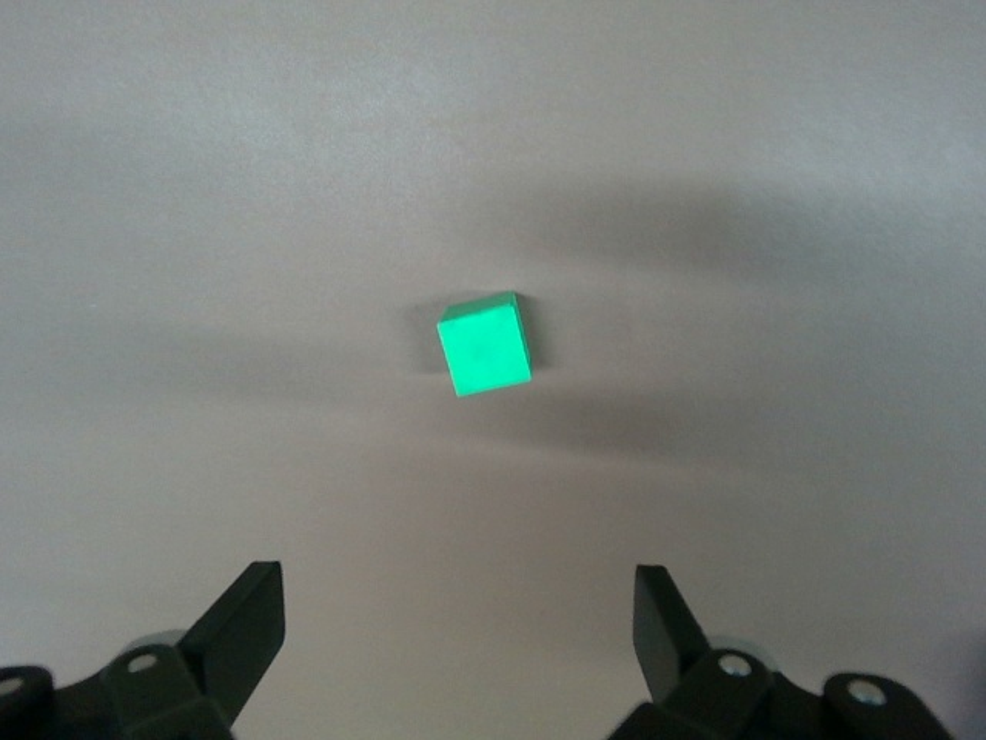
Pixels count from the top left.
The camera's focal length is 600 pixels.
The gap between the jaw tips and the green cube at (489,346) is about 11.8 cm.
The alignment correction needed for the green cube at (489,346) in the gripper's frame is 0.6 cm right and 6.7 cm up.
